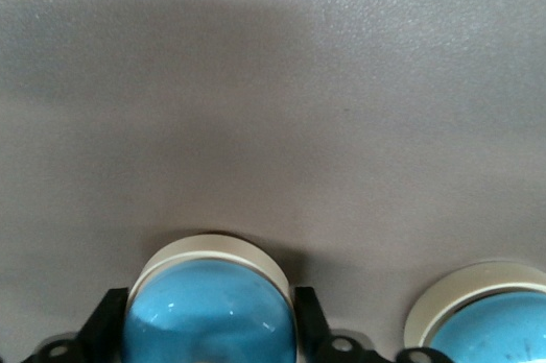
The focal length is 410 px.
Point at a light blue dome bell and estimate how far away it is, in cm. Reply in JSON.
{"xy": [210, 324], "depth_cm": 11.8}
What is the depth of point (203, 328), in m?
0.118
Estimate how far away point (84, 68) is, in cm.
13.4
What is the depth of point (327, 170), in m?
0.140
